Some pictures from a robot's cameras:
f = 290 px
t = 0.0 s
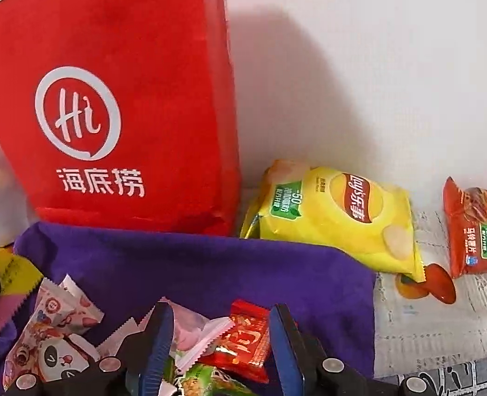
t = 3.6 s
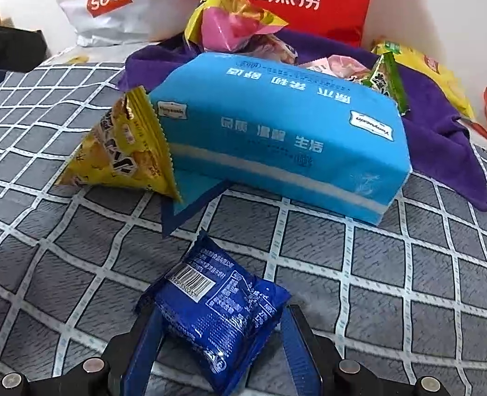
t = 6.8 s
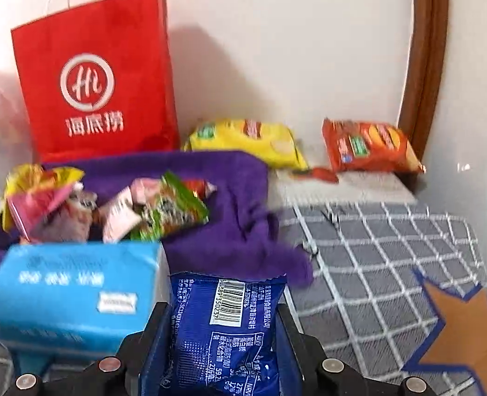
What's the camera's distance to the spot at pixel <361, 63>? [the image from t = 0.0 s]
25.9cm.

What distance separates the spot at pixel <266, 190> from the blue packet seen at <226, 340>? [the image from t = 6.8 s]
23.5cm.

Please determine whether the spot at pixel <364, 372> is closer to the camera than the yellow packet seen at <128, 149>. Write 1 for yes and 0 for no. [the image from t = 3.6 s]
1

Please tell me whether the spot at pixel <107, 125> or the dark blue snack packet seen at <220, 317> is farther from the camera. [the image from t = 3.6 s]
The spot at pixel <107, 125>.

